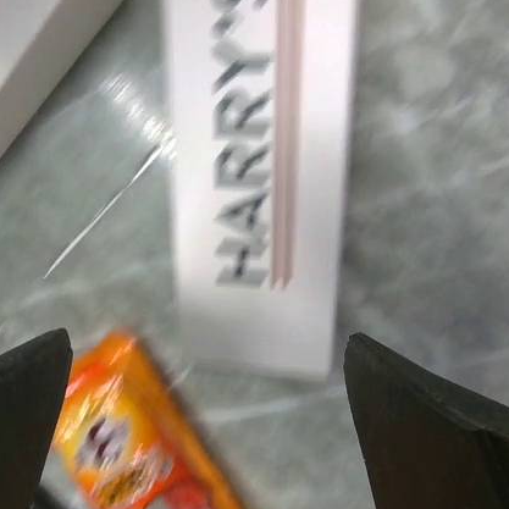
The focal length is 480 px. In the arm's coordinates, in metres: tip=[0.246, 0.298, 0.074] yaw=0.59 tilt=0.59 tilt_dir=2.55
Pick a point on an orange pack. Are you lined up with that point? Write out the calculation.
Orange pack: pixel (142, 469)
Where the gripper would land: (225, 310)
Offset right in the picture ≈ -0.040 m
Offset up in the picture ≈ -0.083 m
Picture right, in the arm's axes = (cos(yaw), sin(yaw)) = (cos(0.59), sin(0.59)) = (0.831, 0.556)
Picture up, in the arm's axes = (-sin(yaw), cos(yaw)) = (-0.556, 0.831)
Move = offset right · picture right + offset up · picture up = -0.040 · (0.831, 0.556) + (-0.083) · (-0.556, 0.831) = (0.013, -0.091) m
Target = tip + move = (0.246, 0.298) + (0.013, -0.091) = (0.259, 0.207) m
Distance to move = √(0.013² + (-0.091)²) = 0.092 m
Lined up (within 0.02 m)? 0.092 ≥ 0.02, so no
